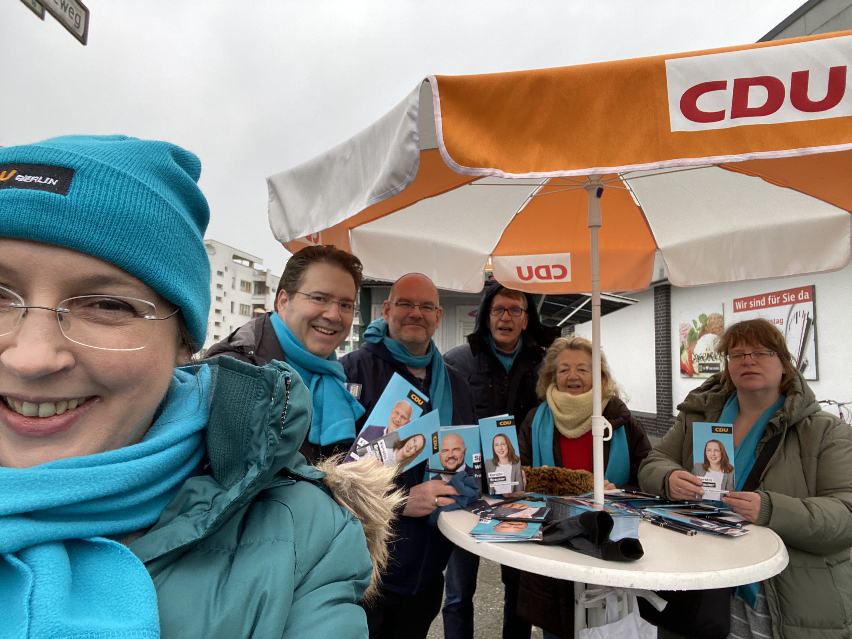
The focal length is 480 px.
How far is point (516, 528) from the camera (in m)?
2.021
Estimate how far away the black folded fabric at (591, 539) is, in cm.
168.0
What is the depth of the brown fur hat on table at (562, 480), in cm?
249.0
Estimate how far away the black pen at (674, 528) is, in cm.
197.9
